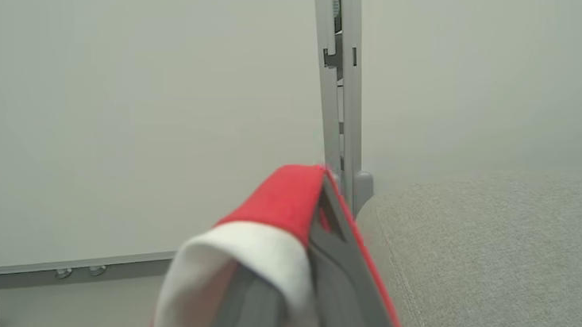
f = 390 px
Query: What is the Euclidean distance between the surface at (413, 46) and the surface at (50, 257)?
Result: roughly 92.0 centimeters
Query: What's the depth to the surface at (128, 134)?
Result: roughly 78.4 centimeters
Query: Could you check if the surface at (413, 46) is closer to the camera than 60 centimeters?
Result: no
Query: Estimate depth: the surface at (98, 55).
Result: roughly 72.0 centimeters
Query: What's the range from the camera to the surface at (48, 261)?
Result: roughly 89.9 centimeters
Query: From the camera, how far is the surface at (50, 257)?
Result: roughly 89.4 centimeters
